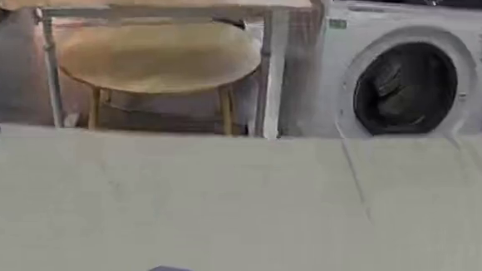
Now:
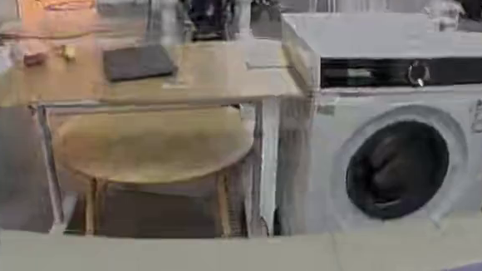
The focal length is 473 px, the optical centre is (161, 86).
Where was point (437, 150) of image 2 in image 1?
[446, 77]
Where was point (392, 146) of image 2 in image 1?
[400, 76]
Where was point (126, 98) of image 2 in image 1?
[135, 4]
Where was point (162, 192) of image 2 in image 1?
[164, 116]
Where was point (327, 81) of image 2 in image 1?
out of view
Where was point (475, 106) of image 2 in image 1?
out of view
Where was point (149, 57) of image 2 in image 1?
out of view
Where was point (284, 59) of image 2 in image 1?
out of view
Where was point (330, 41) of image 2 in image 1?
out of view
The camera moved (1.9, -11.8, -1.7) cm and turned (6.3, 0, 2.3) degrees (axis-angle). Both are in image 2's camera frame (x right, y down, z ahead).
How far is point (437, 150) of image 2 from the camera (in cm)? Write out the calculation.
Match in image 1: (446, 77)
Lens distortion: too large to triangulate
Depth by eye ≈ 129.7 cm
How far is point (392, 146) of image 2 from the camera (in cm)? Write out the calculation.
Match in image 1: (400, 76)
Lens distortion: too large to triangulate
Depth by eye ≈ 130.0 cm
